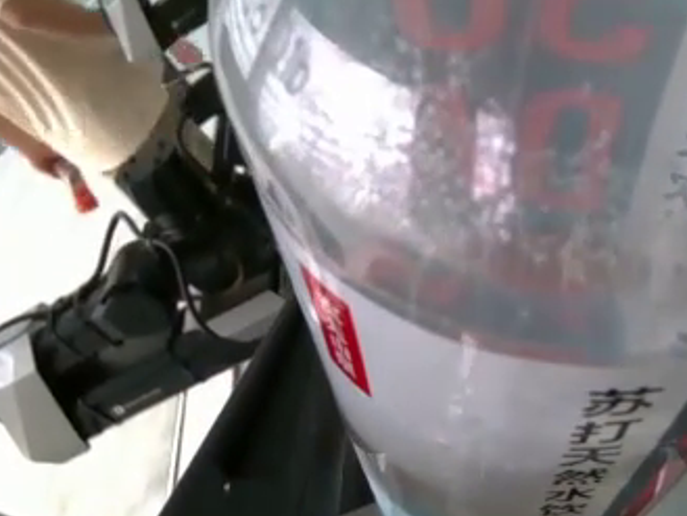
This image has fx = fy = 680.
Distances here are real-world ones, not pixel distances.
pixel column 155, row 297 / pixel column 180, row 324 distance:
0.03m
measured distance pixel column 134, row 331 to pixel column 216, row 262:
0.10m
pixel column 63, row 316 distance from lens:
0.63m
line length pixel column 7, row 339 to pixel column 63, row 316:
0.06m
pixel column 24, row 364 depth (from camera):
0.64m
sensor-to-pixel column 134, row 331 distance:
0.61m
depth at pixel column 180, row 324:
0.60m
